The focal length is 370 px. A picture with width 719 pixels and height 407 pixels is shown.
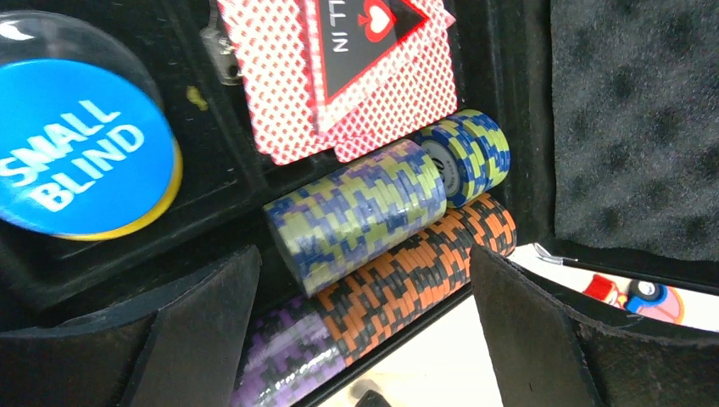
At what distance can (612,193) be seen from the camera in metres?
0.18

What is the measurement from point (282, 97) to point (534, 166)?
129mm

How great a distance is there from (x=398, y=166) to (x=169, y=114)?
8.4cm

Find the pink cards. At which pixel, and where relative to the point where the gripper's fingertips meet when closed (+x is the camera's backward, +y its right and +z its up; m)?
(338, 93), offset (0.018, -0.008, 0.067)

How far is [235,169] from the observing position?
138mm

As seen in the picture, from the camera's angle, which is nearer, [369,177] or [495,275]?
[495,275]

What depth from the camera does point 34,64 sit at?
94 mm

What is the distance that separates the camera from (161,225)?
129 mm

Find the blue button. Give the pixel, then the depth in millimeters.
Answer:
[80, 143], 103 millimeters

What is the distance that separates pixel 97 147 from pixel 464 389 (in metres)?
0.30

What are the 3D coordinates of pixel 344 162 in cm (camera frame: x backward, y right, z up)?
(-14.8, -0.9, 1.9)

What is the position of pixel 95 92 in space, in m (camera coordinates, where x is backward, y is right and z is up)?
(-0.101, -0.075, 0.032)

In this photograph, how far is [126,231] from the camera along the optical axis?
12.3cm

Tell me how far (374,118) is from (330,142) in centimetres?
2.1

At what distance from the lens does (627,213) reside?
182 millimetres

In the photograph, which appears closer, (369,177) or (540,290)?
(540,290)

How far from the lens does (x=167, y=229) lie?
128 mm

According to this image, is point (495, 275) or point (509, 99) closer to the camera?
point (495, 275)

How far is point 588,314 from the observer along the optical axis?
0.08 metres
